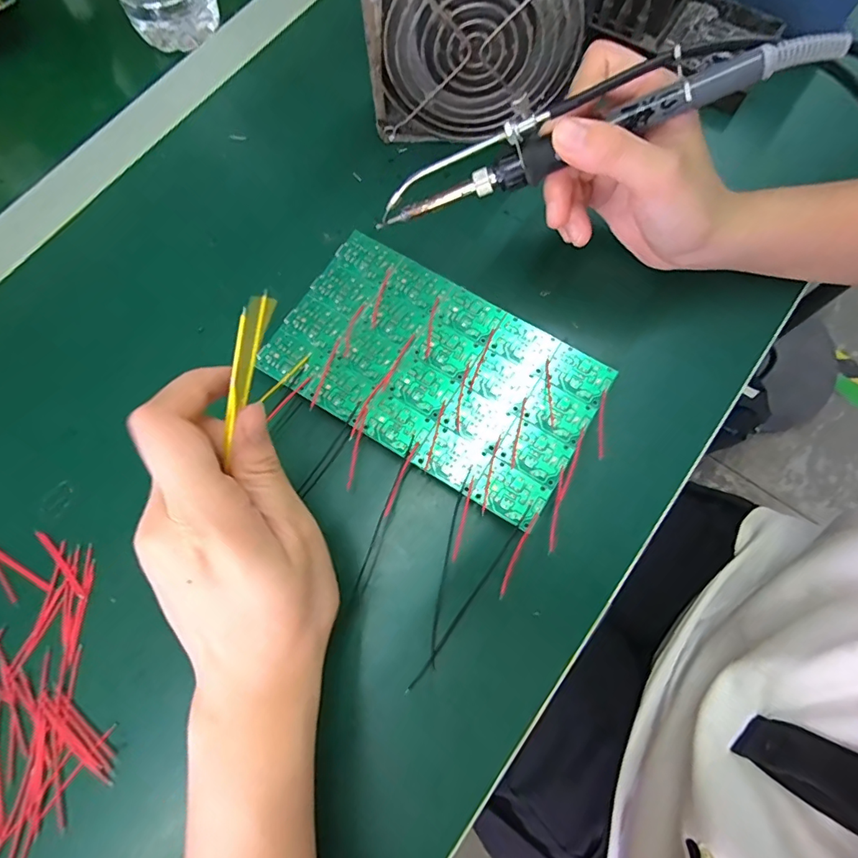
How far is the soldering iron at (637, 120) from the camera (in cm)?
23.0
